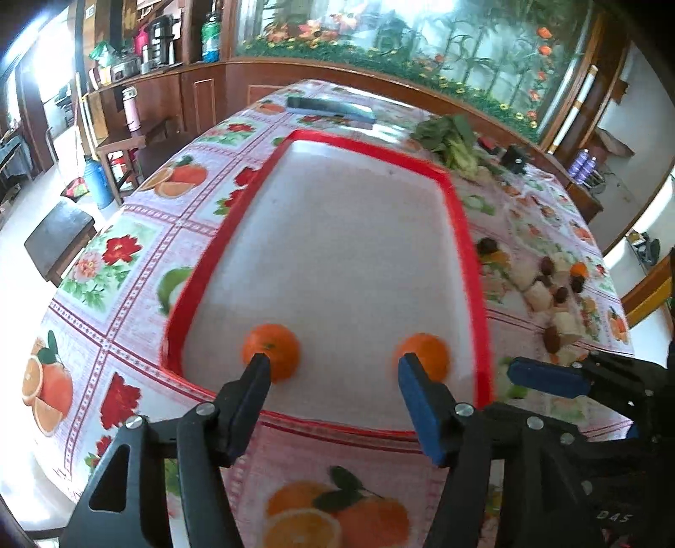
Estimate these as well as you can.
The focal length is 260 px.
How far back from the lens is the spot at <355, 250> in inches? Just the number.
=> 8
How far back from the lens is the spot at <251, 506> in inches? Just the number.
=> 4
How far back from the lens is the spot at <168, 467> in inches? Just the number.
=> 4
